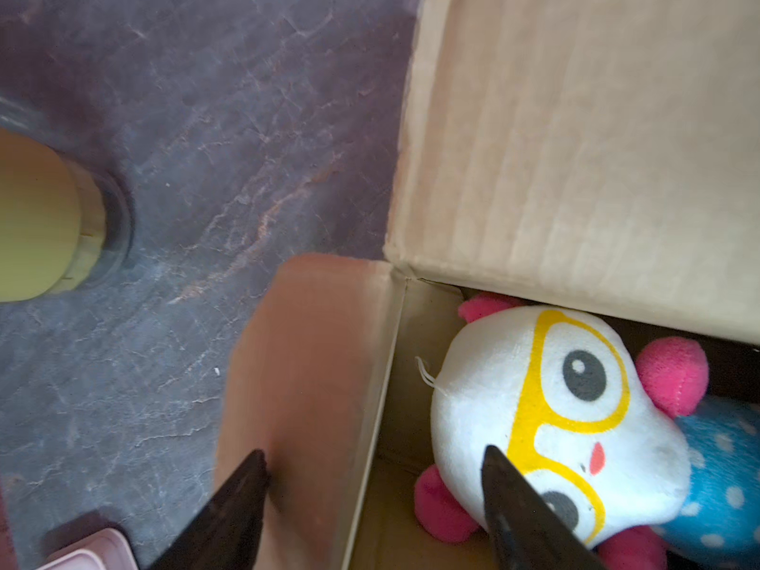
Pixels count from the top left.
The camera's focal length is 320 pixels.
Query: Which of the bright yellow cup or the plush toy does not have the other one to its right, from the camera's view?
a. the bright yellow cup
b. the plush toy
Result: b
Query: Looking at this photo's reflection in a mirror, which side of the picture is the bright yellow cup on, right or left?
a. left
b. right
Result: b
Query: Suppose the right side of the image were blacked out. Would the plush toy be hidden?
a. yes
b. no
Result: a
